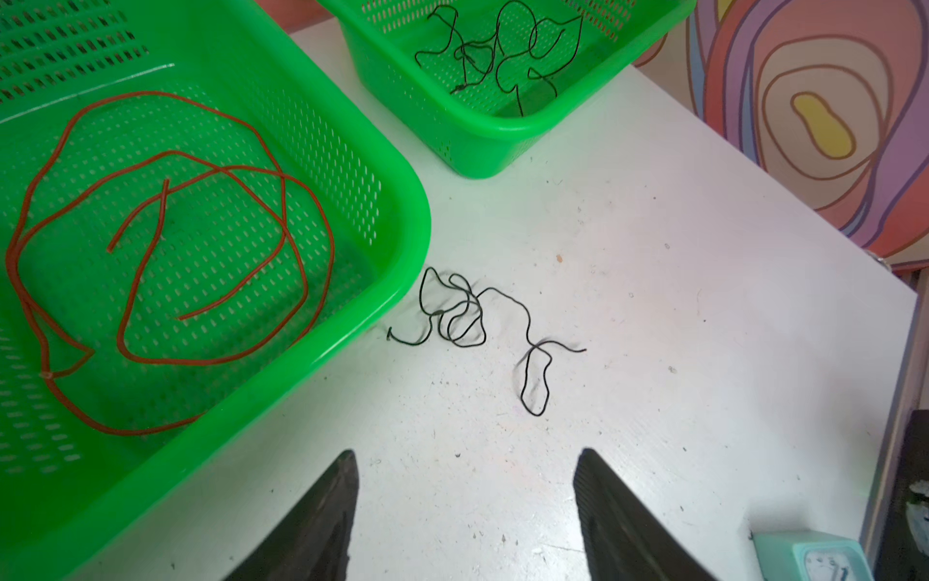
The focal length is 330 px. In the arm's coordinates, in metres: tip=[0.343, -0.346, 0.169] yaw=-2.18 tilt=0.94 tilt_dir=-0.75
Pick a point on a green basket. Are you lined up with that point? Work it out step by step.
Green basket: pixel (82, 51)
Where the gripper would land if it went straight down: (427, 462)
Error right in the image: about -0.307 m
Error up in the image: about 0.291 m
Image right, in the arm's axes = (cos(yaw), sin(yaw)) = (cos(-2.18), sin(-2.18)) = (-0.572, -0.820)
Image up, in the arm's axes = (-sin(yaw), cos(yaw)) = (0.820, -0.572)
Move = error right * image right + error up * image up = -0.307 * (-0.572, -0.820) + 0.291 * (0.820, -0.572) = (0.414, 0.085) m
Goal = tip + move = (0.343, -0.346) + (0.414, 0.085) = (0.757, -0.261) m
Distance to move = sqrt(0.414^2 + 0.085^2) = 0.423 m
Lined up (within 0.02 m)? 0.423 >= 0.02, so no
